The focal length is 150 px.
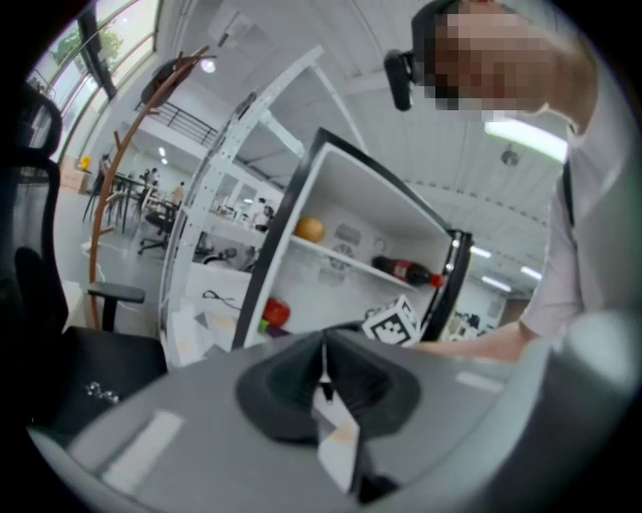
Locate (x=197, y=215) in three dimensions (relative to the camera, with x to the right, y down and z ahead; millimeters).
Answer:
(-374, -121, 365)

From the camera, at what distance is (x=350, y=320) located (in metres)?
0.502

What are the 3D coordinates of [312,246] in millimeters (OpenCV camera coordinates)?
(-18, -17, 263)

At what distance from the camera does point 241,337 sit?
0.207 metres

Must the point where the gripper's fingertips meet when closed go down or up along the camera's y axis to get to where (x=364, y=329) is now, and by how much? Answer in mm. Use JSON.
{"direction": "down", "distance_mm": 62}

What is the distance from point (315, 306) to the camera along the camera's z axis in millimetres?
462

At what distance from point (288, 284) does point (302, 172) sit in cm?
31.2

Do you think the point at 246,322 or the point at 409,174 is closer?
the point at 246,322

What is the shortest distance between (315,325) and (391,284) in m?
0.280

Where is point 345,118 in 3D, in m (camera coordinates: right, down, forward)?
(0.130, -0.784, 0.675)

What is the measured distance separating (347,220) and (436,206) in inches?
128.99

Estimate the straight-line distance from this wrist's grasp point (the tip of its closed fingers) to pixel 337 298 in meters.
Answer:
0.382

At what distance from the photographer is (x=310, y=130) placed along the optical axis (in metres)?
0.893

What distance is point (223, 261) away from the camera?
1.132 meters

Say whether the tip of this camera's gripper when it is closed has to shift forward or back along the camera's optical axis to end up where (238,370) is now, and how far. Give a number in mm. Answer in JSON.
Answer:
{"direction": "back", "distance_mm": 61}

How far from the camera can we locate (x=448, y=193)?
6.726 feet

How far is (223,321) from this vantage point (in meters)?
0.373

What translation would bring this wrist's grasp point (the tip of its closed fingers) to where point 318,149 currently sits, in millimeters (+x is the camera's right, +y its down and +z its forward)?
(-14, -218, 94)

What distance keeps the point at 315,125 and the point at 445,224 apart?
3.339ft

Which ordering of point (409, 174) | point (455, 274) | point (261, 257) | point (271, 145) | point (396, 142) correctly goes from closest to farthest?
1. point (261, 257)
2. point (455, 274)
3. point (271, 145)
4. point (396, 142)
5. point (409, 174)

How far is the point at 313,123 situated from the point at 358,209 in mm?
871

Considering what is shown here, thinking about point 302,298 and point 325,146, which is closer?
point 325,146

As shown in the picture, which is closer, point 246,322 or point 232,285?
point 246,322

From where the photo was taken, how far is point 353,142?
859mm

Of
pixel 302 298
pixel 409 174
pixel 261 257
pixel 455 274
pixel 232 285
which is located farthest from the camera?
pixel 409 174

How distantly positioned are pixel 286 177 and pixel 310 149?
2.837 ft

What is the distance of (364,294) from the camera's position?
0.507 m
